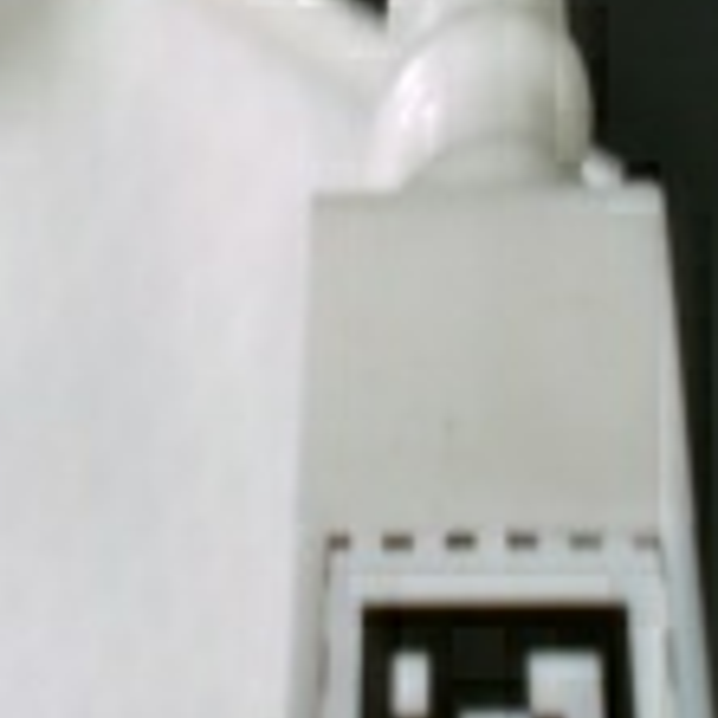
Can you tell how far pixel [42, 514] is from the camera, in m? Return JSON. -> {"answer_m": 0.20}
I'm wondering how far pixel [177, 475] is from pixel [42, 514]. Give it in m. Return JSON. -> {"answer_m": 0.03}
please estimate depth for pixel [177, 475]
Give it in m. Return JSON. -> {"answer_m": 0.20}
